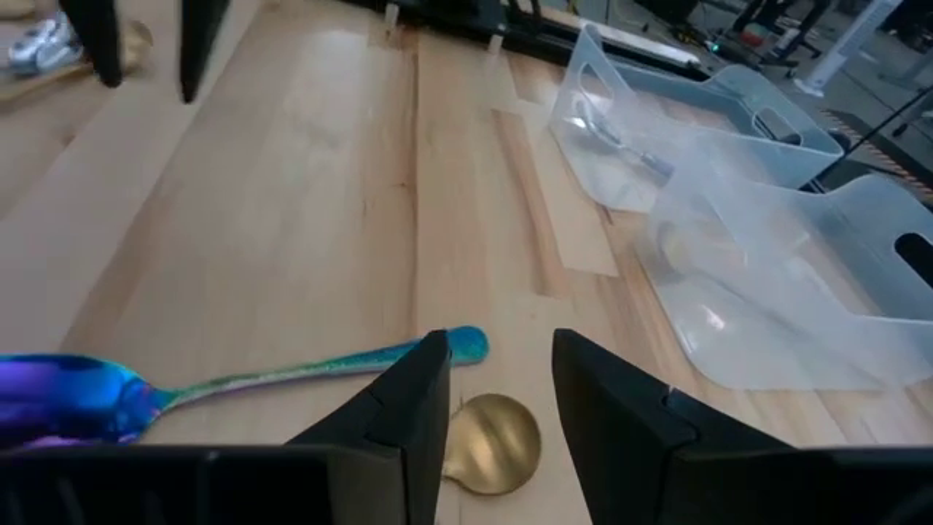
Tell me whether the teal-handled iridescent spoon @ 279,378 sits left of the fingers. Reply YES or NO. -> YES
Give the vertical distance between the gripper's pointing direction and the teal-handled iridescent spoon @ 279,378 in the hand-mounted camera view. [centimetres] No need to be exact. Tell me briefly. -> Just 6 cm down.
